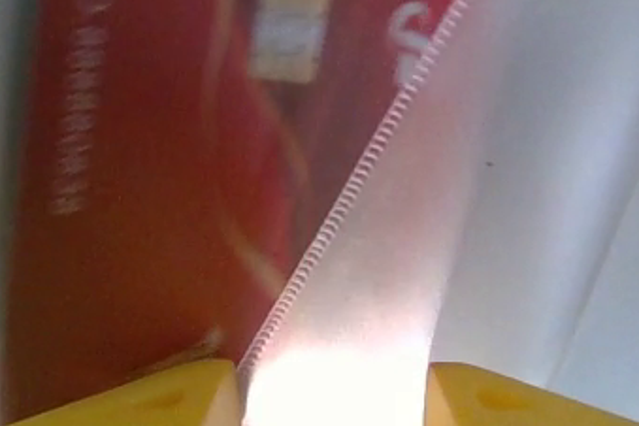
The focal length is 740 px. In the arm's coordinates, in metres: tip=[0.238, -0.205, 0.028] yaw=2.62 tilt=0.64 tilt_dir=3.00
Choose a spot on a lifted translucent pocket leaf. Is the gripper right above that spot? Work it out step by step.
Lifted translucent pocket leaf: pixel (526, 140)
Spot straight below the gripper: (298, 369)
Error right in the picture ≈ 0.041 m
Error up in the picture ≈ 0.026 m
Picture right, in the arm's axes = (cos(yaw), sin(yaw)) = (cos(2.62), sin(2.62)) = (-0.867, 0.498)
Picture up, in the arm's axes = (-sin(yaw), cos(yaw)) = (-0.498, -0.867)
Move = error right × picture right + error up × picture up = 0.041 × (-0.867, 0.498) + 0.026 × (-0.498, -0.867) = (-0.048, -0.002) m
Target = tip + move = (0.238, -0.205) + (-0.048, -0.002) = (0.190, -0.207) m
Length of the move = √((-0.048)² + (-0.002)²) = 0.048 m
Lined up (within 0.02 m)? 0.048 ≥ 0.02, so no
